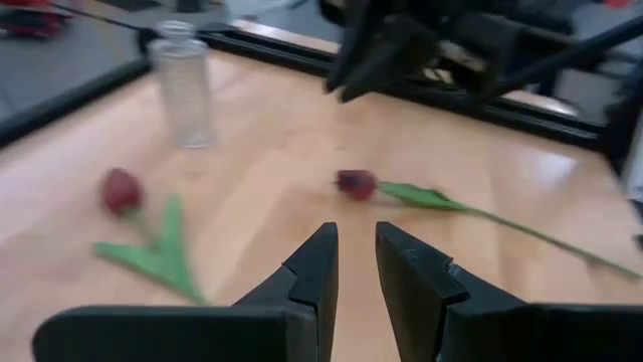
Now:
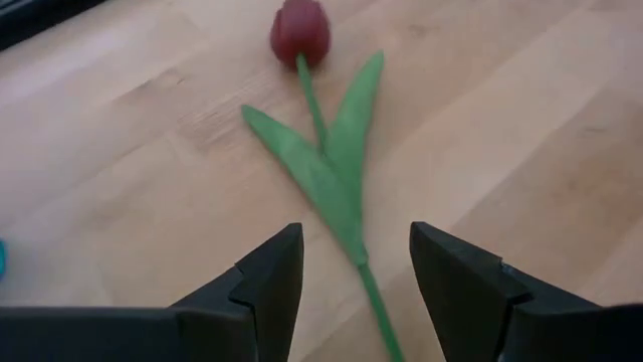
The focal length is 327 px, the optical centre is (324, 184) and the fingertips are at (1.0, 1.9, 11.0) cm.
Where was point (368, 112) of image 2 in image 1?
[178, 223]
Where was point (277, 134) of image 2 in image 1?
[125, 251]
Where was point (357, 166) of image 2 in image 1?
[179, 251]
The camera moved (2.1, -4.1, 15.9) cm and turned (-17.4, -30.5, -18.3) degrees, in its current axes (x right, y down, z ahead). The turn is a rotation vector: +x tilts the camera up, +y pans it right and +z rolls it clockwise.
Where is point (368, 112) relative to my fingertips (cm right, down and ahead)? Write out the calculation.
Same point in image 1: (178, 223)
Lens distortion: small
Corrected for the turn = (178, 223) rotated by (17.4, 30.5, 18.3) degrees = (370, 105)
Parallax in y = 105 - 112 = -7 px, too small to triangulate
Depth ~ 16.4 cm
Right of the camera = (x - centre x) * depth / focal length = (368 - 324) * 16.4 / 327 = 2.2 cm
Down from the camera = (y - centre y) * depth / focal length = (112 - 184) * 16.4 / 327 = -3.6 cm
From the fingertips = (right, down, depth) - fingertips = (2.2, -3.6, 16.4) - (1.0, 1.9, 11.0) = (1.2, -5.5, 5.4) cm
Between the fingers? no
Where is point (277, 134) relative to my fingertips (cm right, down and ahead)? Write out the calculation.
Same point in image 1: (125, 251)
Lens distortion: too large to triangulate
Depth ~ 16.2 cm
Right of the camera = (x - centre x) * depth / focal length = (277 - 324) * 16.2 / 327 = -2.3 cm
Down from the camera = (y - centre y) * depth / focal length = (134 - 184) * 16.2 / 327 = -2.5 cm
From the fingertips = (right, down, depth) - fingertips = (-2.3, -2.5, 16.2) - (1.0, 1.9, 11.0) = (-3.3, -4.4, 5.2) cm
Between the fingers? no
